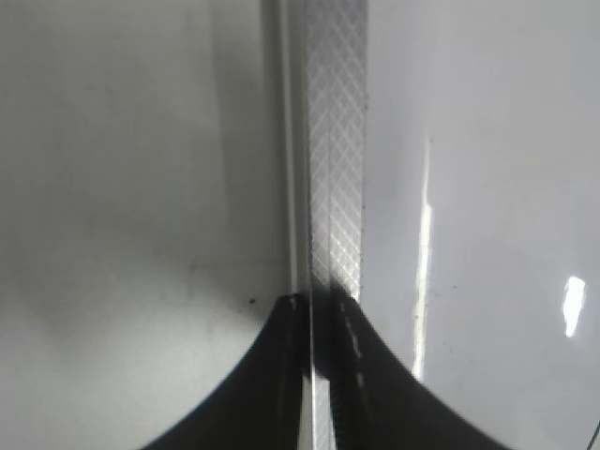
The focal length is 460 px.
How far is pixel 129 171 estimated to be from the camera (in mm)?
97

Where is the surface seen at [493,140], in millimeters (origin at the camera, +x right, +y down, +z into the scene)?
(52, -19, 125)

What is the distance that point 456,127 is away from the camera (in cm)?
11.9

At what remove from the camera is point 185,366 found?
0.390ft

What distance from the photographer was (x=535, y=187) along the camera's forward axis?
0.447ft

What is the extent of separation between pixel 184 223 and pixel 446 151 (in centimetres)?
6.9

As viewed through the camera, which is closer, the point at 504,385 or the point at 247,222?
the point at 247,222

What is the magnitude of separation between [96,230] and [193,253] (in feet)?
0.071

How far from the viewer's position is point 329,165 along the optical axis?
0.107 metres

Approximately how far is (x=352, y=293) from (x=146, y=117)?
6.6cm

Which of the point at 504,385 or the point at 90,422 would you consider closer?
the point at 90,422

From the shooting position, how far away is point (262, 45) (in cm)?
9.8

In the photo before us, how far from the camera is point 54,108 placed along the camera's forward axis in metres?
0.089

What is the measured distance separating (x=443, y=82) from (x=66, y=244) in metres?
0.094

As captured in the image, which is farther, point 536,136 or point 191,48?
point 536,136

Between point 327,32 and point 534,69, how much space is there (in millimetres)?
61

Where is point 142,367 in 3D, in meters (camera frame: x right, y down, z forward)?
(-0.039, 0.039, 0.114)

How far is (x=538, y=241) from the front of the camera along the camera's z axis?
0.144 meters

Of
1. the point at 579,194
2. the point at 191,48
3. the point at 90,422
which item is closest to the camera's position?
the point at 191,48

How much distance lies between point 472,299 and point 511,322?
0.071ft

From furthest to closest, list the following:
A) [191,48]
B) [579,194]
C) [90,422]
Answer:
[579,194], [90,422], [191,48]

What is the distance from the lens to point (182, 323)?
0.373 ft

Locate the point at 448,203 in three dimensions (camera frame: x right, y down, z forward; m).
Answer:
(0.041, -0.002, 0.127)
